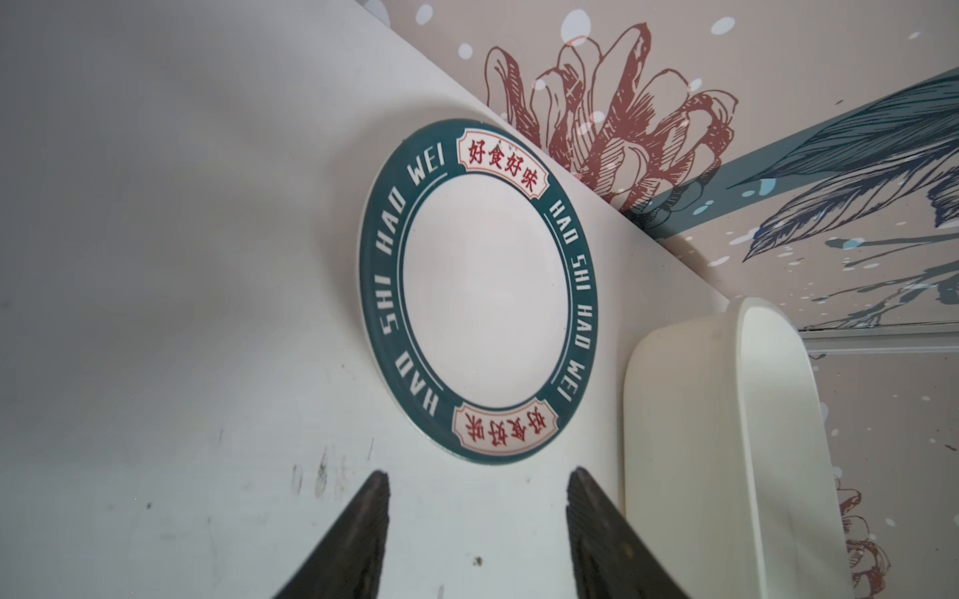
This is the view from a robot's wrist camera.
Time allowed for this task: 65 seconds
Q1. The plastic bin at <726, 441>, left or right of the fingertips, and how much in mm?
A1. Looks like 150 millimeters to the right.

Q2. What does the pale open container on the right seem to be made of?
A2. Smooth plastic, it seems

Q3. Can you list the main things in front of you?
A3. Round plate, cream container, white surface, patterned backdrop, gripper fingers

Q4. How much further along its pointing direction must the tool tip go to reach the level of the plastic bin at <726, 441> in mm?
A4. Roughly 81 millimeters ahead of the tips.

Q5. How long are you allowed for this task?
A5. I'm allowed 65 seconds for this task.

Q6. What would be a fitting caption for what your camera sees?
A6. Green-rimmed plate on a white table

